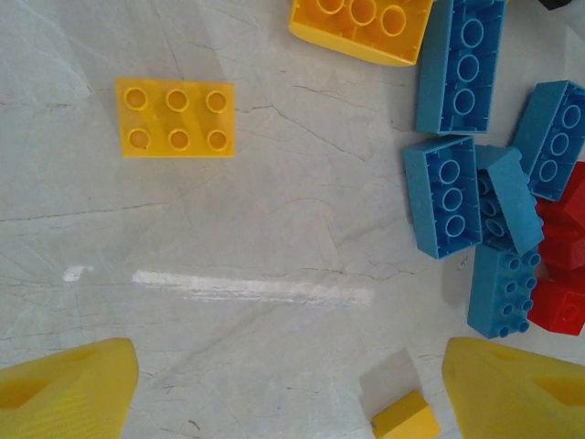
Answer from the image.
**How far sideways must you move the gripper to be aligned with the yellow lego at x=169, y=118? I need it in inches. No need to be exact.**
2 in left.

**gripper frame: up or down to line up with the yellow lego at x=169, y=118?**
Up.

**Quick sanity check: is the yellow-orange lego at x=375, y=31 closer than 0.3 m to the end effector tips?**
Yes.

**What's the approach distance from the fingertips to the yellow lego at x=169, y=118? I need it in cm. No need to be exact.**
~8 cm.

